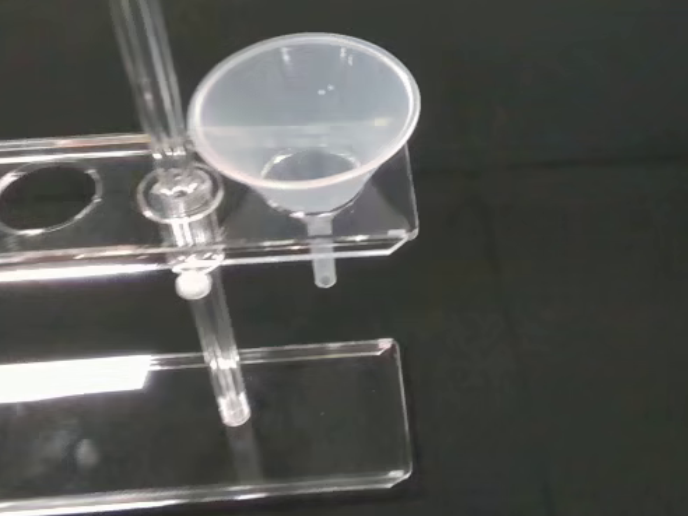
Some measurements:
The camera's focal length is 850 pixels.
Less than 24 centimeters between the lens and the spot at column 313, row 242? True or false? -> false
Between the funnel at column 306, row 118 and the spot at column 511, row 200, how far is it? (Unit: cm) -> roughly 28.0 centimeters
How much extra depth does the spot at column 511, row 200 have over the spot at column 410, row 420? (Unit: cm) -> roughly 12.5 centimeters
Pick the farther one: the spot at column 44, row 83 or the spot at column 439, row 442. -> the spot at column 44, row 83
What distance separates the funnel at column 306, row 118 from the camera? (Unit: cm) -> roughly 37.4 centimeters
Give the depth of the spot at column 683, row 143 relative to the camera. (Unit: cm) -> roughly 65.5 centimeters
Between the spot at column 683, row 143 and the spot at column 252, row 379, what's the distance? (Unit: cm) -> roughly 37.9 centimeters
